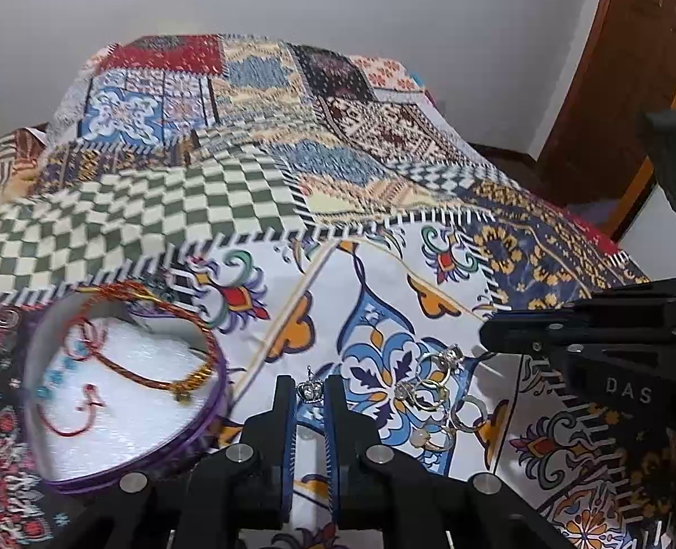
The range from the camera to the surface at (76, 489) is 3.3in.
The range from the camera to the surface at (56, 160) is 12.2in.
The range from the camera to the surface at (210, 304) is 6.9in.
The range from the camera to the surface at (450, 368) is 7.5in.
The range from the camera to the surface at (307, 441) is 5.7in.
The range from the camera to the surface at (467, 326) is 8.2in.
